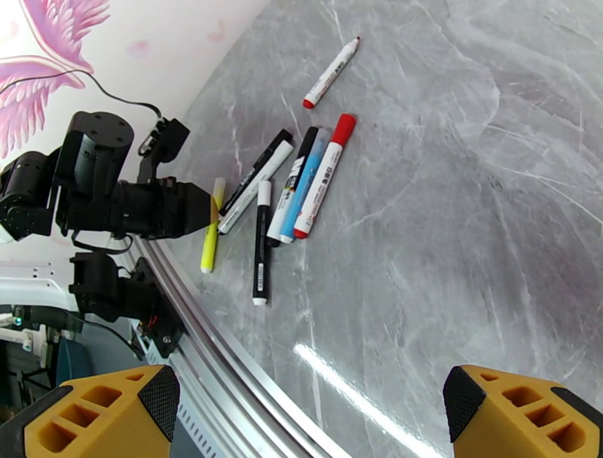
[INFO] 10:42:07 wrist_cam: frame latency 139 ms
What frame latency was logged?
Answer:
The logged frame latency was 139 ms.
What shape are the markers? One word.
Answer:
Cylindrical
Which one is closer up, the spot at pixel x=402, y=215 or the spot at pixel x=102, y=288?
Answer:
spot at pixel x=402, y=215
What's the z-distance of the spot at pixel x=312, y=354 from the camera in mm? No need to be exact. Leave out the unit.
Answer:
292
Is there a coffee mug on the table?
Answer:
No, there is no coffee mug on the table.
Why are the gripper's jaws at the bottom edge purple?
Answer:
The gripper's jaws are not purple; they are yellow-orange and black.
